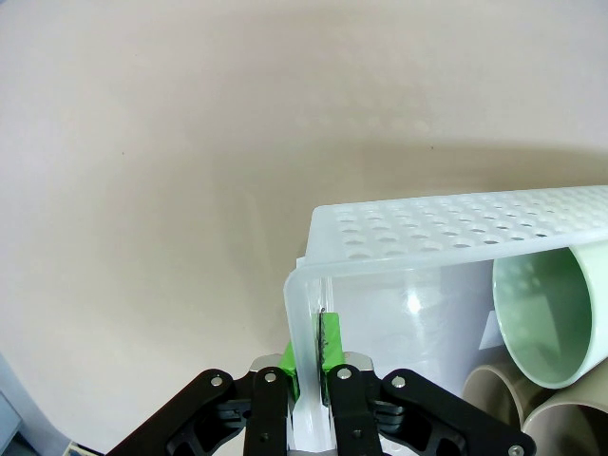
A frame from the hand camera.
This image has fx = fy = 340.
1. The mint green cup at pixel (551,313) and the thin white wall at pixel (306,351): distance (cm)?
16.8
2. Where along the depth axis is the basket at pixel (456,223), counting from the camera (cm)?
12.3
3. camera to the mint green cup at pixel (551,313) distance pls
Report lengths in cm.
17.5
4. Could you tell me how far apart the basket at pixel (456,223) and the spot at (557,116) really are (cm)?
11.7
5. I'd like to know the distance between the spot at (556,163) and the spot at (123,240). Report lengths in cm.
28.8
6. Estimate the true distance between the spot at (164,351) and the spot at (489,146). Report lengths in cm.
28.1
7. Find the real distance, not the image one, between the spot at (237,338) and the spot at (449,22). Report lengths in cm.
24.6
